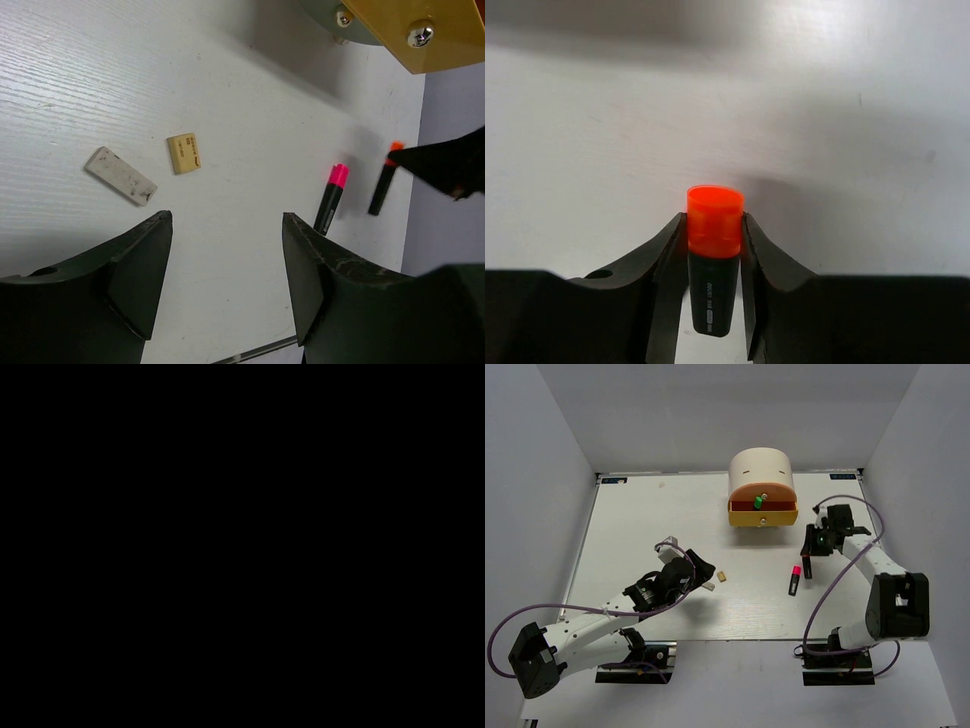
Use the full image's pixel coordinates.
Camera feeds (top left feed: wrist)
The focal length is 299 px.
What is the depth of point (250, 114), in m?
0.32
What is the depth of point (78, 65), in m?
0.21
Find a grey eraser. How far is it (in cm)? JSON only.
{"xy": [119, 176], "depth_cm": 22.6}
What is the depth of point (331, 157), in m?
0.43
